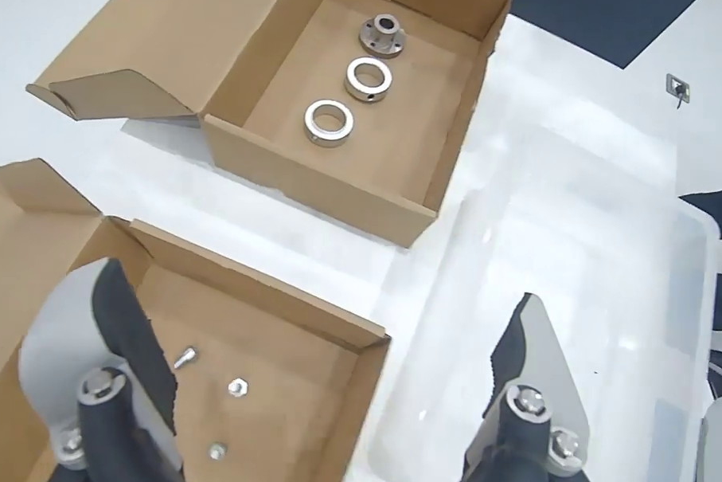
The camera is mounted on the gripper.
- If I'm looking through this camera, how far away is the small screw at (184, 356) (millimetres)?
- 313 mm
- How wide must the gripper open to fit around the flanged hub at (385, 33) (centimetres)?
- 4.6 cm
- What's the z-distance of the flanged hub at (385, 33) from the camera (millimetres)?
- 424 mm
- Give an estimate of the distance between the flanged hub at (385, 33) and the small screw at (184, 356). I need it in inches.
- 15.9 in
